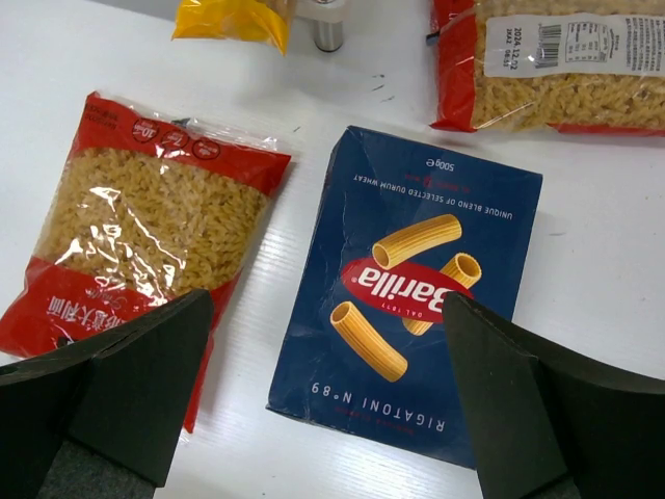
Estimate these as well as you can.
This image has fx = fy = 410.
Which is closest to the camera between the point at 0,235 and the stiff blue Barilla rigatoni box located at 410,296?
stiff blue Barilla rigatoni box located at 410,296
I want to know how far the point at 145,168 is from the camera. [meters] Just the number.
0.317
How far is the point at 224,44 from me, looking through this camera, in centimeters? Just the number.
36.4
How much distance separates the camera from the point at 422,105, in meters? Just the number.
0.355
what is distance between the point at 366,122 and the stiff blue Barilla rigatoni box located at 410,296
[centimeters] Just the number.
16.7
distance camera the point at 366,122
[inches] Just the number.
13.9
